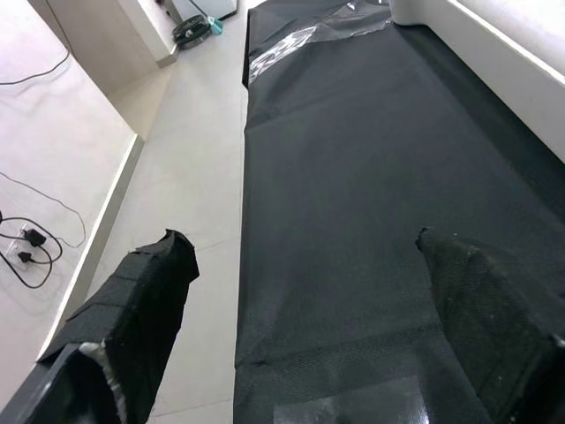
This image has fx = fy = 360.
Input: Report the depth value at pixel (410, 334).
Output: 15 centimetres
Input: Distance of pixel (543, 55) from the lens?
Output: 16 centimetres
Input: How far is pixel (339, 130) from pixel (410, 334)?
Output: 15 centimetres
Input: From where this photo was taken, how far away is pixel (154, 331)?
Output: 7 centimetres
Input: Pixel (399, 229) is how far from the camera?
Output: 18 centimetres
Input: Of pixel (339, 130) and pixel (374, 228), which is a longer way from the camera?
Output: Pixel (339, 130)
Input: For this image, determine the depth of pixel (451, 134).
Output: 20 centimetres
